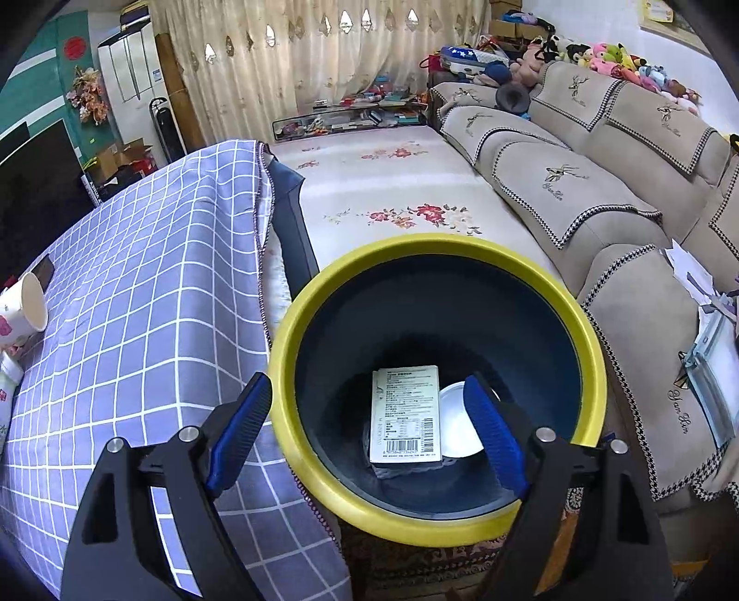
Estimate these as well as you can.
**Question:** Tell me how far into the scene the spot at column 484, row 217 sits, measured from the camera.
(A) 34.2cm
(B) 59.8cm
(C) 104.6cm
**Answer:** C

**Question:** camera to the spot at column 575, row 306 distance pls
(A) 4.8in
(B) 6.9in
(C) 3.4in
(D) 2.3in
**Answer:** B

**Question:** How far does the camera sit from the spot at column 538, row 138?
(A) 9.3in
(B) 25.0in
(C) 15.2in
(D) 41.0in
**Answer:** D

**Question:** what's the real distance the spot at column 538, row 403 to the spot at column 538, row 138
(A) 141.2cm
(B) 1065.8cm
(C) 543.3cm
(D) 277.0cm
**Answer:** A

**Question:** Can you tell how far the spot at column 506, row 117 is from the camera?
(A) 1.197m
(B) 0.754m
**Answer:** A

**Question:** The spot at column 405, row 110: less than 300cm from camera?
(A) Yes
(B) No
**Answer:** A

